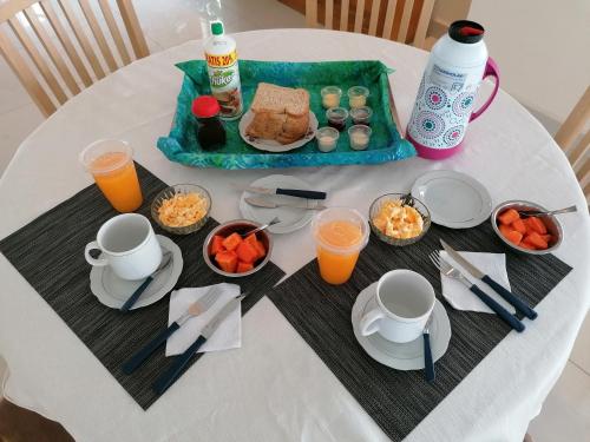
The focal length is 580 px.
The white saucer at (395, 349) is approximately 14.6 cm in width.
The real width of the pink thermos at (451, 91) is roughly 12.5 cm.
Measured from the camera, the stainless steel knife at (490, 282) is 95.4 cm away.
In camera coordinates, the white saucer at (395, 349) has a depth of 88.4 cm.
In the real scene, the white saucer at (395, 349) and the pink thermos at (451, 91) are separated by 45.9 cm, point to point.
